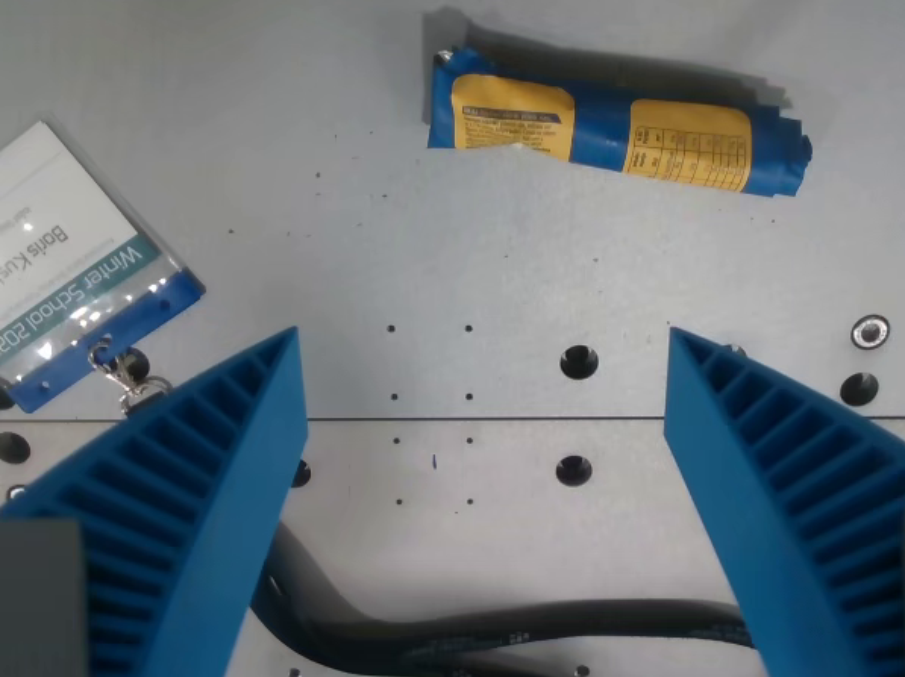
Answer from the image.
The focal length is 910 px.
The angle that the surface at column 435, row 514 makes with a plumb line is 90 deg.
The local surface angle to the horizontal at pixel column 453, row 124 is 28 deg.
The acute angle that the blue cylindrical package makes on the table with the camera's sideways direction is 7 deg.
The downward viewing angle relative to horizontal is 64 deg.
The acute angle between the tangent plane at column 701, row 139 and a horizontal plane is 32 deg.
